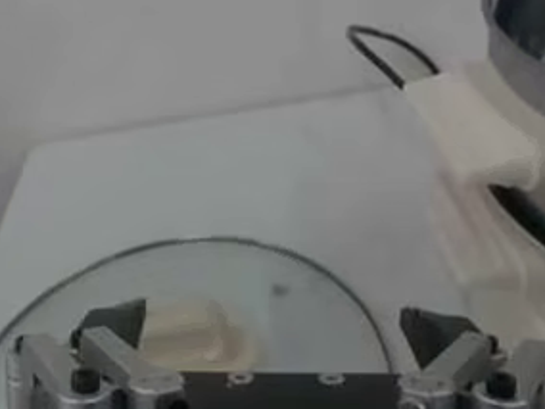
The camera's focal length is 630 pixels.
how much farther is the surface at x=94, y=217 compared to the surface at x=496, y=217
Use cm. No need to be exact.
I'd say 25cm.
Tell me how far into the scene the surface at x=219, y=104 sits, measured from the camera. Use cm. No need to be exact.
Estimated at 67cm.
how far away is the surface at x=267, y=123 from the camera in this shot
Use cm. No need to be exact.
65cm or so.
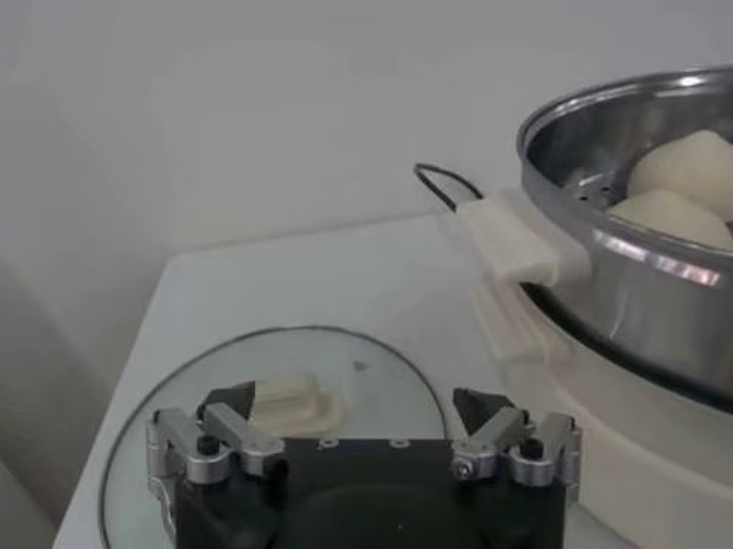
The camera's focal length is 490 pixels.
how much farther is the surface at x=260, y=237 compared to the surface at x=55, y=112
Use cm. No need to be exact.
I'd say 13cm.
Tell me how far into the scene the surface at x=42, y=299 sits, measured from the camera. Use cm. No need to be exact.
Estimated at 67cm.
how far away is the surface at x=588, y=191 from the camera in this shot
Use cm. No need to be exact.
38cm or so.
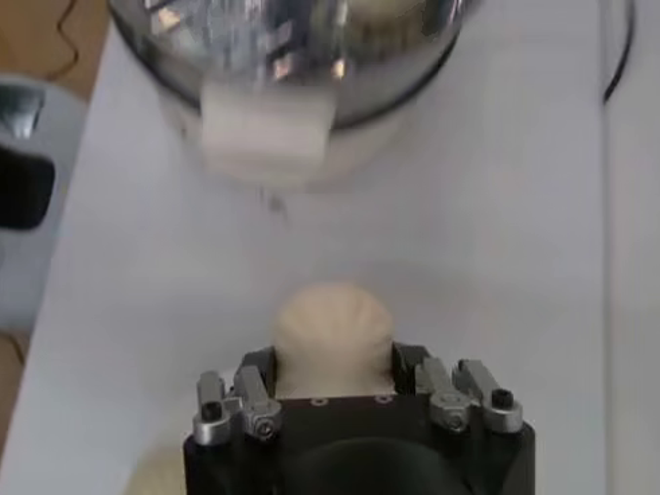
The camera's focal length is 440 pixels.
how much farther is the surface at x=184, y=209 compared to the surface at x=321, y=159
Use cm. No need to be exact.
I'd say 17cm.
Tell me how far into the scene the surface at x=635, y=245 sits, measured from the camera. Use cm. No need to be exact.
Estimated at 52cm.
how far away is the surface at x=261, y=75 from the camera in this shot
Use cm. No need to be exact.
27cm or so.
